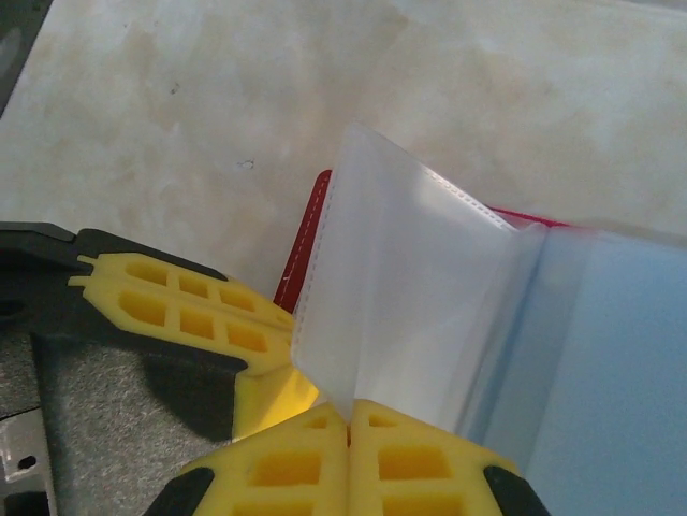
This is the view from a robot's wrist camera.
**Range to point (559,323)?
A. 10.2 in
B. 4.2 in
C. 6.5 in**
B. 4.2 in

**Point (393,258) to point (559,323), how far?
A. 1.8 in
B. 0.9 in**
A. 1.8 in

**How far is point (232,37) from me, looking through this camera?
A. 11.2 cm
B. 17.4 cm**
B. 17.4 cm

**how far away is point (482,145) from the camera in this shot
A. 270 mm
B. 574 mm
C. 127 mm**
C. 127 mm

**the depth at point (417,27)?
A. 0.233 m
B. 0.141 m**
B. 0.141 m

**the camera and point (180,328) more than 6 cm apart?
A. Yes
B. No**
A. Yes

